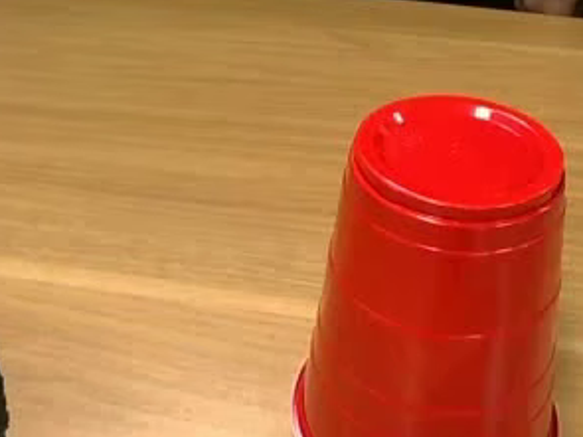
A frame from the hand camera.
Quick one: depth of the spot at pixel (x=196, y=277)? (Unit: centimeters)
About 34.7 cm.

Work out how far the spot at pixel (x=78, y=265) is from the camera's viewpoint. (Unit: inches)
About 13.9 in.

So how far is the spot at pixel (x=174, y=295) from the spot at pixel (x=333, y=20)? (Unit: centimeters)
About 30.0 cm.

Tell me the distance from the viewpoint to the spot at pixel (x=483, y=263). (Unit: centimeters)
About 21.0 cm.

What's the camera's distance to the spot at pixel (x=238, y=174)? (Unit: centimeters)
About 40.7 cm.

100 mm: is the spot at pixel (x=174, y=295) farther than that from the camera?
Yes.

